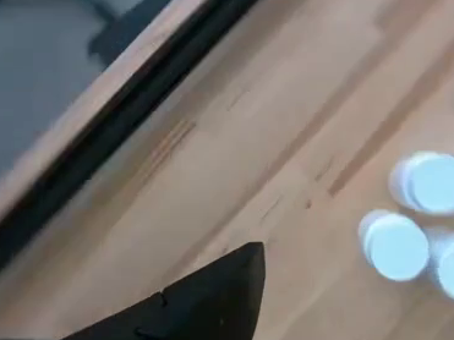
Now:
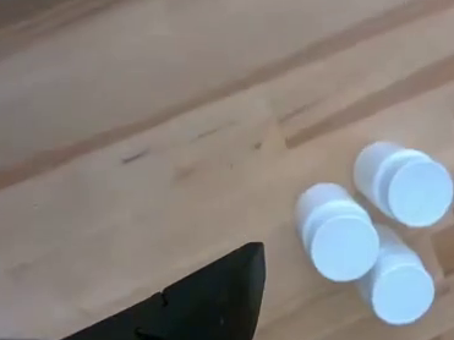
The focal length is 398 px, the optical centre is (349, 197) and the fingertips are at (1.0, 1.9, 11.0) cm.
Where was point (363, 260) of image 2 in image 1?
[418, 256]
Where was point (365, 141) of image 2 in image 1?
[390, 164]
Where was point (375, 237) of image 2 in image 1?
[420, 234]
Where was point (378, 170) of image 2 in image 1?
[403, 183]
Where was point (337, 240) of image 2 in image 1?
[388, 248]
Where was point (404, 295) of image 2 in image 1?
out of view
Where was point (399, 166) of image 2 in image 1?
[414, 171]
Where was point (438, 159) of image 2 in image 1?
[450, 153]
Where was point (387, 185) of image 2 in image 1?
[411, 189]
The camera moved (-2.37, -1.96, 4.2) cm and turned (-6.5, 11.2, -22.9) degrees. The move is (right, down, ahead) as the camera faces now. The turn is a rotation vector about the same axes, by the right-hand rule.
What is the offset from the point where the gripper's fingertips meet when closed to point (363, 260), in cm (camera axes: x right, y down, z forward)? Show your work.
Match in image 1: (418, 256)
Lens distortion: small
Without the rotation = (418, 256) rotated by (6.5, -11.2, 22.9) degrees = (322, 218)
Shift in y = 218 - 260 = -42 px
Pixels from centre = 218 - 197 = 21 px
Depth = (focal length * move down - pixels from centre * move ahead) / shift = (398 * (-1.96) - 21 * 4.2) / (-42) = (-780.08 - 88.2) / (-42) = -868.28 / (-42) = 20.7 cm
Right of the camera = (x - centre x) * depth / focal length = (363 - 349) * 20.7 / 398 = 0.7 cm
Down from the camera = (y - centre y) * depth / focal length = (260 - 197) * 20.7 / 398 = 3.3 cm
Offset = (right, down, depth) - fingertips = (0.7, 3.3, 20.7) - (1.0, 1.9, 11.0) = (-0.3, 1.4, 9.7) cm
Between the fingers? no
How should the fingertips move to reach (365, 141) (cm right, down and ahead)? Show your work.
Match in image 1: (390, 164)
Lens distortion: small
Without the rotation = (390, 164) rotated by (6.5, -11.2, 22.9) degrees = (333, 123)
Shift in x = 333 - 365 = -32 px
Pixels from centre = 333 - 349 = -16 px
Depth = (focal length * move right - pixels from centre * move ahead) / shift = (398 * (-2.37) - (-16) * 4.2) / (-32) = (-943.26 - (-67.2)) / (-32) = -876.06 / (-32) = 27.4 cm
Right of the camera = (x - centre x) * depth / focal length = (365 - 349) * 27.4 / 398 = 1.1 cm
Down from the camera = (y - centre y) * depth / focal length = (141 - 197) * 27.4 / 398 = -3.9 cm
Offset = (right, down, depth) - fingertips = (1.1, -3.9, 27.4) - (1.0, 1.9, 11.0) = (0.1, -5.8, 16.4) cm
Between the fingers? no
